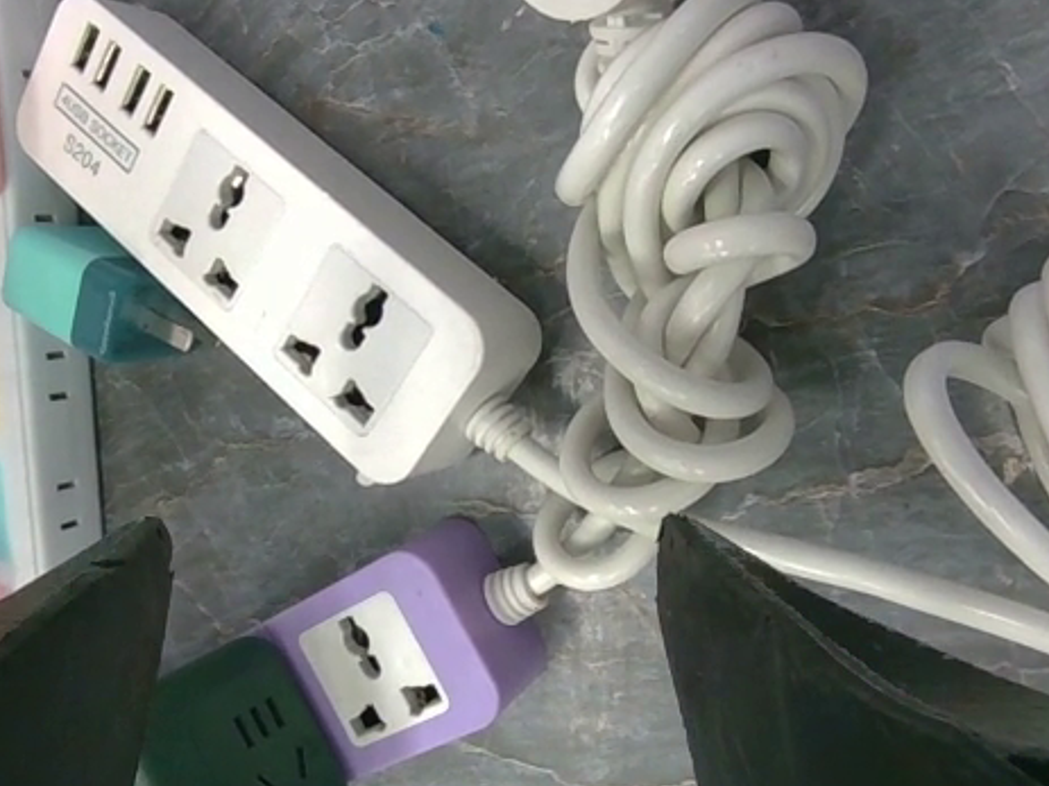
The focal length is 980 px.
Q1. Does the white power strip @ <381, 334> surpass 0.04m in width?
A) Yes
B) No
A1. A

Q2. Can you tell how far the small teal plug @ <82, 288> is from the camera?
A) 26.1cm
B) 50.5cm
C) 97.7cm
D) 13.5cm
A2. A

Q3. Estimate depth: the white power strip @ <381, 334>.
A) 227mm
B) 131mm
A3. A

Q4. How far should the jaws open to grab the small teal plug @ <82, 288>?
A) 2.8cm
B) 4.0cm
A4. A

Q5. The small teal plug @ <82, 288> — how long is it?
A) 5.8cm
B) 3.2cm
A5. A

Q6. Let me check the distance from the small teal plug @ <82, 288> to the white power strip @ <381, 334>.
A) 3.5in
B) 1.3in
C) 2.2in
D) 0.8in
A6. A

